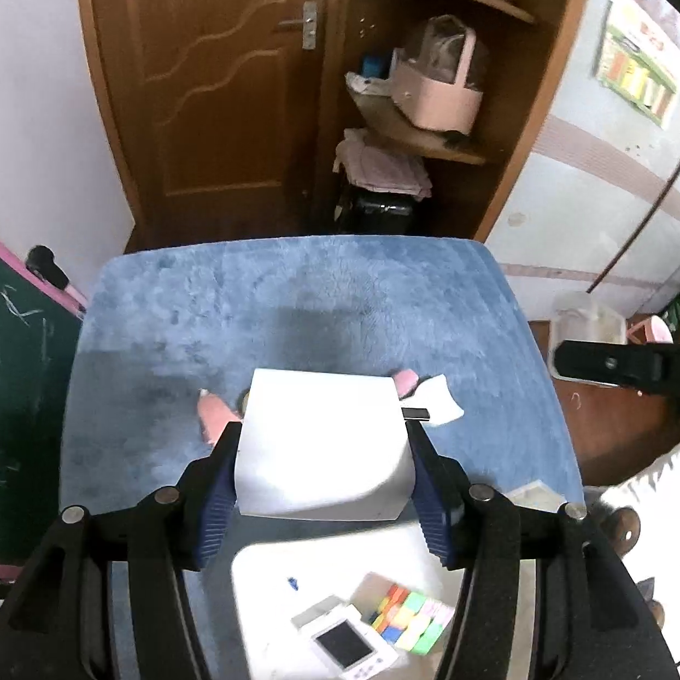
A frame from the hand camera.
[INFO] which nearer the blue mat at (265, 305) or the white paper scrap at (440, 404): the white paper scrap
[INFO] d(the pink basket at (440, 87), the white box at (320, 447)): 81 cm
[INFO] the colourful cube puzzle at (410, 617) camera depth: 21 cm
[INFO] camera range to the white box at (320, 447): 10 cm
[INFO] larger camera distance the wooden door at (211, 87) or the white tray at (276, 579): the wooden door
